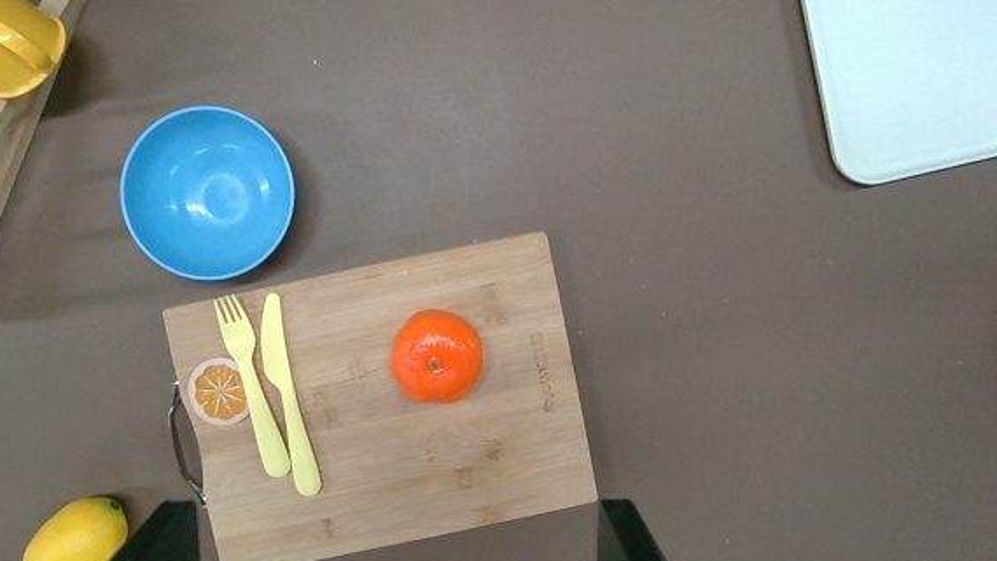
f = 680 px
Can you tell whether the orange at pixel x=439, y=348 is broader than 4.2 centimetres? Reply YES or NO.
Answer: YES
